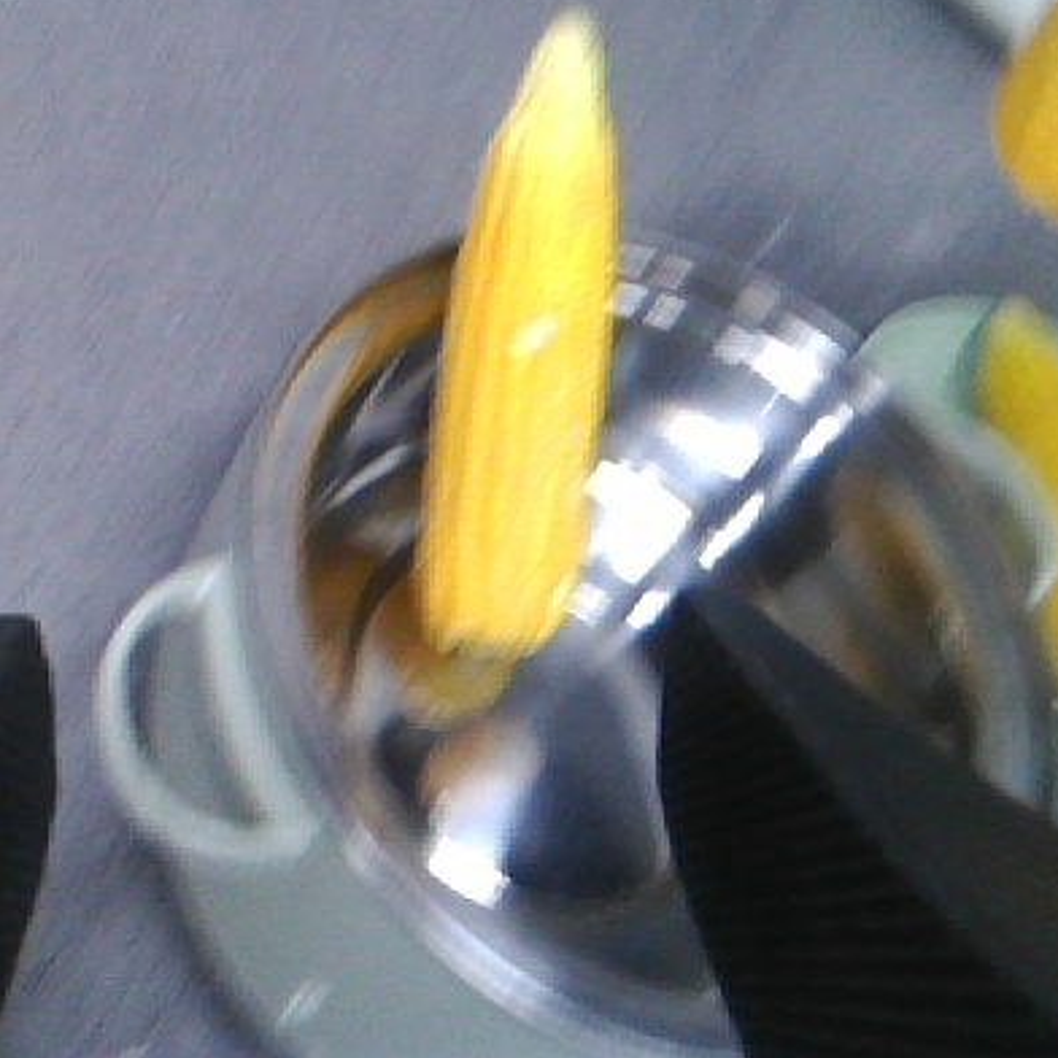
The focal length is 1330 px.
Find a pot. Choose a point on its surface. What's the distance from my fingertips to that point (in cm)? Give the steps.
Where the fingertips would meet: at (359, 689), depth ≈ 12.0 cm
Pot: at (406, 883), depth ≈ 29.6 cm
Ahead = object depth − fingertip depth = 29.6 − 12.0 = 17.6 cm
Right of the fingertips ≈ 1.1 cm
Down from the fingertips ≈ 8.7 cm
Total distance = √(ahead² + right² + down²) = √(17.6² + 1.1² + 8.7²) = 19.7 cm
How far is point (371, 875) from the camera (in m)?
0.298
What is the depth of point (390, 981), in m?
0.313
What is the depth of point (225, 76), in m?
0.640
